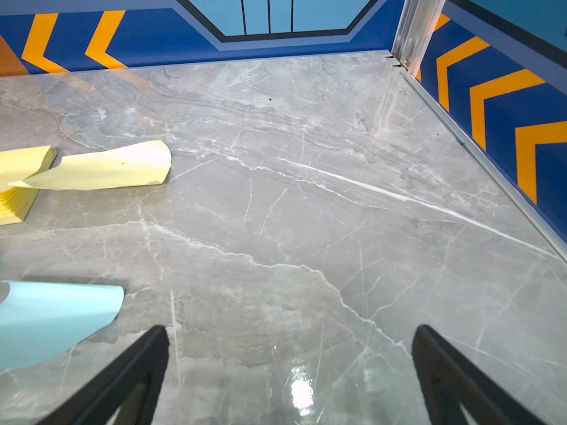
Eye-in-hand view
The gripper's vertical error to the yellow page @ <105, 169>, expressed in its own frame, is 5 mm up.
The approach-axis offset between the TCP and the yellow page @ <105, 169> is 151 mm.
The lateral shift required before the jaws line up with the blue page @ <36, 321> is 157 mm to the left.
Measured left/right from the fingertips, the yellow page @ <105, 169> sits 170 mm to the left.
